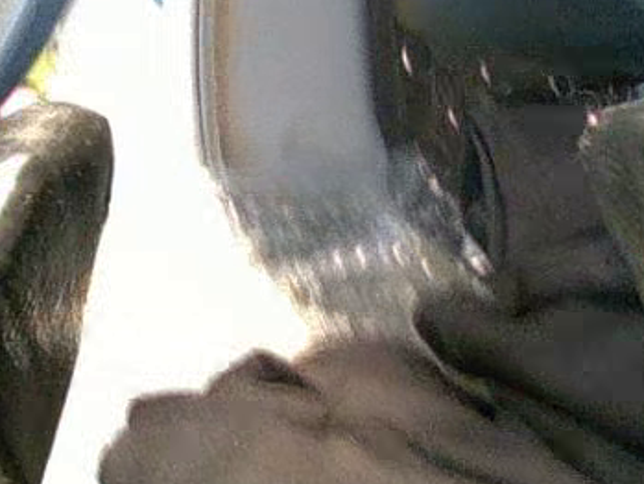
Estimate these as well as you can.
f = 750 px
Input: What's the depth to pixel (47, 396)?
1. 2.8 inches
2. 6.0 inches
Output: 1
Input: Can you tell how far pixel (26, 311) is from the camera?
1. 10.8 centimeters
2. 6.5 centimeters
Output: 2
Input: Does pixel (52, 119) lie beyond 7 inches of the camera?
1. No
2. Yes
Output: 1
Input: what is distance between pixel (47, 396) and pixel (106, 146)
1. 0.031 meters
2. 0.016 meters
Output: 1
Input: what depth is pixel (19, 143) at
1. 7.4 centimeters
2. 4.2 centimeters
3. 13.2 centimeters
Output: 1
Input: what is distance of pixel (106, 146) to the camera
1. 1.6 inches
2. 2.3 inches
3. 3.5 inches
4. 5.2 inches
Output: 3
